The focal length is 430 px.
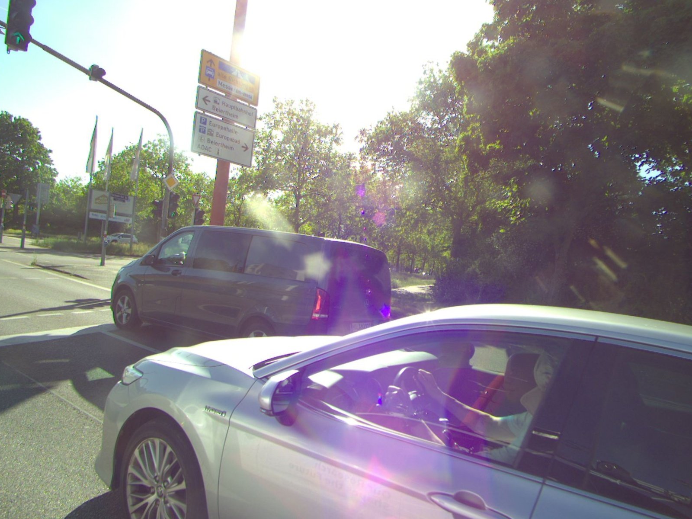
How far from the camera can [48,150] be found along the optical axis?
60002mm

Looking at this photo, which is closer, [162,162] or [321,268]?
[321,268]

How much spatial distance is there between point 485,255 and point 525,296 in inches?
191

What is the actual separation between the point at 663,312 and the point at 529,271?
511 centimetres

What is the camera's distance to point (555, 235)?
41.1ft

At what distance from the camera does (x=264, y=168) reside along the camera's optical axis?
120 feet

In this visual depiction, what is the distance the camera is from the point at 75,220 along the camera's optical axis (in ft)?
208

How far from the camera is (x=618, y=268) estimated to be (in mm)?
13929

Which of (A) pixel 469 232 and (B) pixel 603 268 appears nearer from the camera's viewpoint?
(B) pixel 603 268

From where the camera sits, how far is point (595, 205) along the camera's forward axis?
1115 cm

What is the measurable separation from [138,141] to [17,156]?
30.0 m

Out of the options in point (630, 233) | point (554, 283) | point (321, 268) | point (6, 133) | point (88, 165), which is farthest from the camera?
point (6, 133)

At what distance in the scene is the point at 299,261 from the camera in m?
5.37

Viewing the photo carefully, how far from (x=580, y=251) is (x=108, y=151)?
1455 inches

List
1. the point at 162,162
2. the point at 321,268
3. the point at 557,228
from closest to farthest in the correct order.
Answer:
the point at 321,268
the point at 557,228
the point at 162,162

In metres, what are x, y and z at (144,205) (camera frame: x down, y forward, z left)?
(-4.84, 41.25, 18.87)

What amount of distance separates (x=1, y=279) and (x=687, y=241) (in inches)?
822

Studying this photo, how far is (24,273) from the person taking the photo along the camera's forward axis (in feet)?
47.3

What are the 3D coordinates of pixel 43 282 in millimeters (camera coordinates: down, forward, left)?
(639, 12813, 8773)

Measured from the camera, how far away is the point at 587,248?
54.7 feet

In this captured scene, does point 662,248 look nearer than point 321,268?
No

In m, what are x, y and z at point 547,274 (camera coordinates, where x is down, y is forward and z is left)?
(0.53, 15.10, -7.28)

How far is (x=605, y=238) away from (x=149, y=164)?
36.6m
